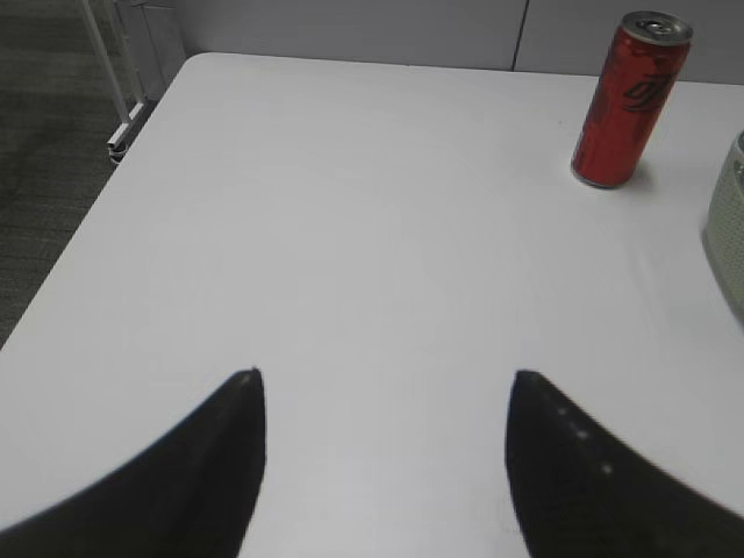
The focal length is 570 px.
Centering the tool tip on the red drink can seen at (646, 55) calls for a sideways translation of 201 millimetres to the right.
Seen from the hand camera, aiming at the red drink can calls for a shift up.
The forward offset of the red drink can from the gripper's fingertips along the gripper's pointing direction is 363 millimetres.
